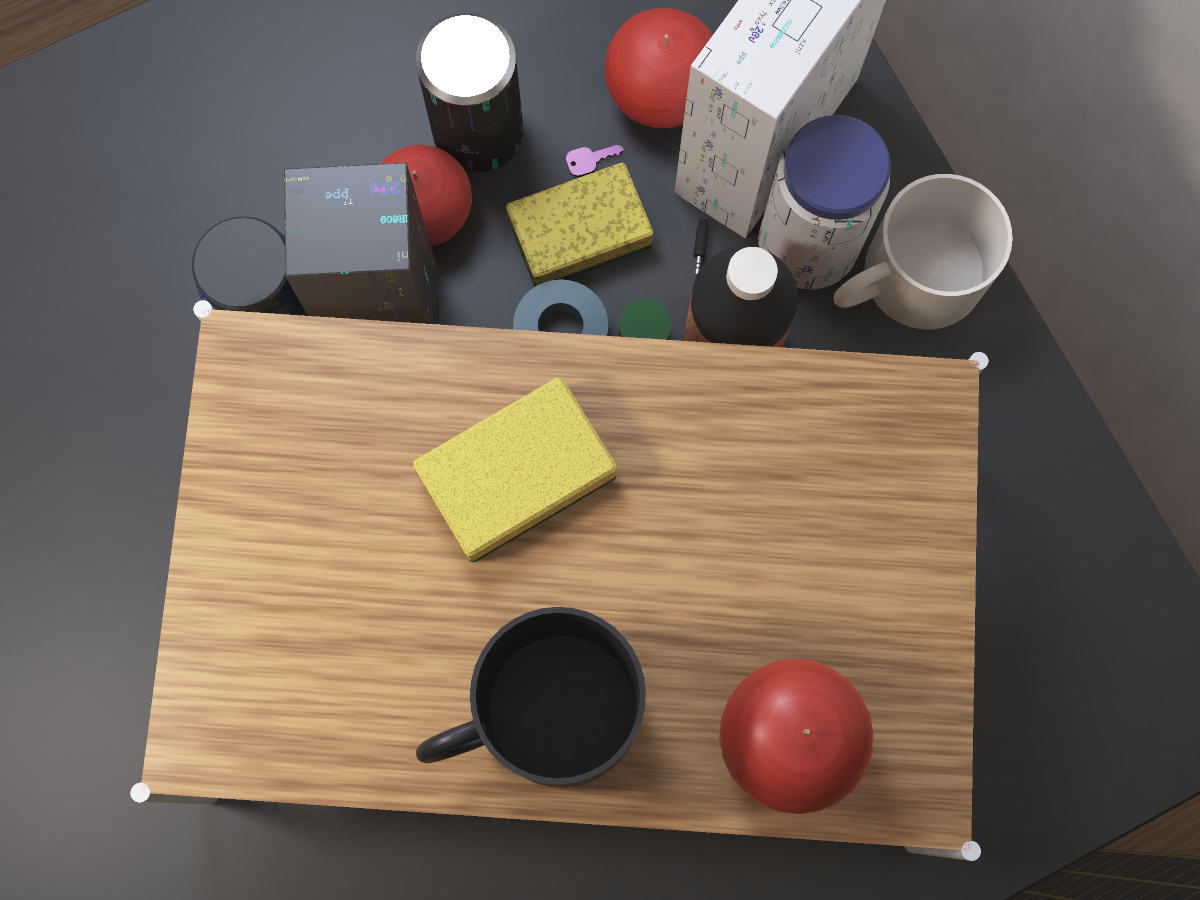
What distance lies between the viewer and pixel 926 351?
1.134 m

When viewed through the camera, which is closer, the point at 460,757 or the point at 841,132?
the point at 460,757

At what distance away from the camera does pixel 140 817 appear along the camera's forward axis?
1061mm

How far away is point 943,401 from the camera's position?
3.119ft

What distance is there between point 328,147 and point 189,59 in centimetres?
12.6

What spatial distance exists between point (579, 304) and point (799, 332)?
0.158m

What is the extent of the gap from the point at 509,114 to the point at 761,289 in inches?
9.50

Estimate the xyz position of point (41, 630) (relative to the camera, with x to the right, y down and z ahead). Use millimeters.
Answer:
(-380, 123, 1089)

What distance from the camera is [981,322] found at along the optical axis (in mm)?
1139

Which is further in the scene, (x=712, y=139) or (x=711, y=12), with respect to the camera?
(x=711, y=12)

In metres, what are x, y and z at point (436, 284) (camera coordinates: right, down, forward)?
(-0.116, -0.117, 1.130)

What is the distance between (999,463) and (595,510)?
33.6 cm

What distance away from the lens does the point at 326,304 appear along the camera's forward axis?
99.7 cm

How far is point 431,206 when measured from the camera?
1.093 metres

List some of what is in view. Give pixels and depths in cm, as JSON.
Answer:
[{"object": "jar", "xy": [825, 198], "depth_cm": 100.1}, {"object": "sponge", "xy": [516, 469], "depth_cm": 91.2}]

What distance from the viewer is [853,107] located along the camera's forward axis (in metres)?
1.175

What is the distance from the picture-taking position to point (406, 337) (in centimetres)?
95.8

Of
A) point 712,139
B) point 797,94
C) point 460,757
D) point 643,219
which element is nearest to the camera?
point 460,757
